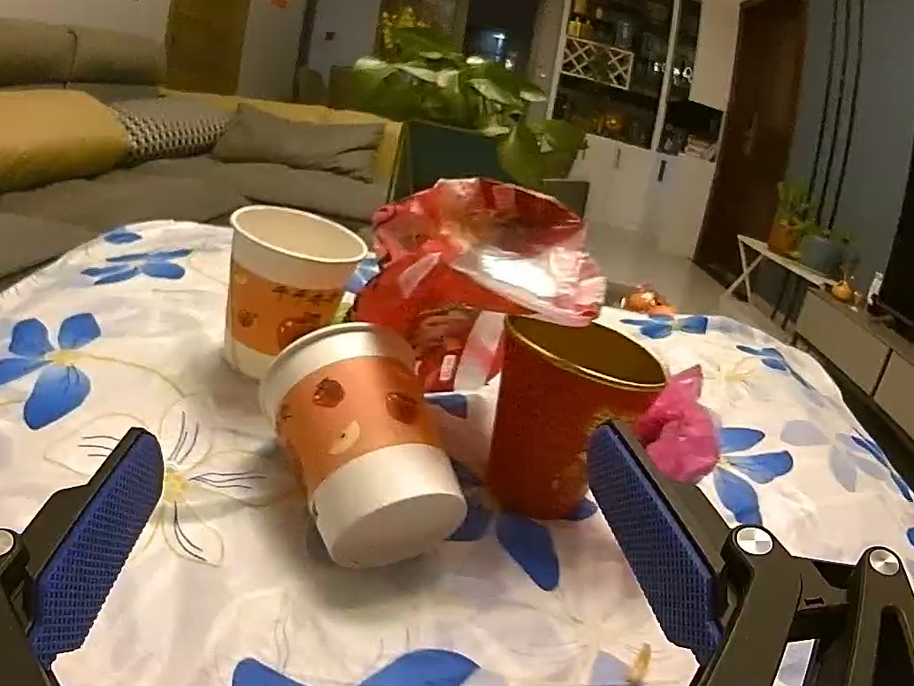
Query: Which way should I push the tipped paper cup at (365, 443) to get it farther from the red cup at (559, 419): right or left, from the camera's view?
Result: left
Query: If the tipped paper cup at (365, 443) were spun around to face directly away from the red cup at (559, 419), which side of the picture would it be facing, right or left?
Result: left
